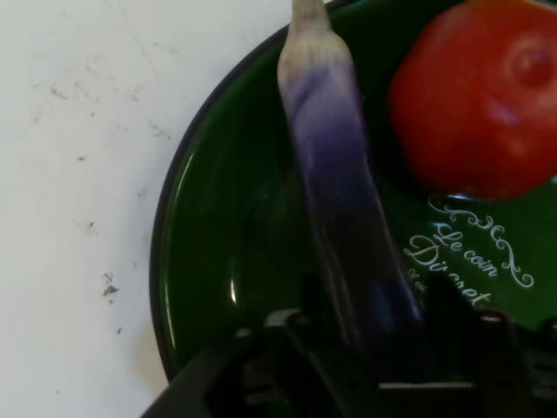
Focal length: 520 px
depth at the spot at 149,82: 0.24 m
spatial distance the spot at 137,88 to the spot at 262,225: 0.09 m
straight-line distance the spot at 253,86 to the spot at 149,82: 0.06 m
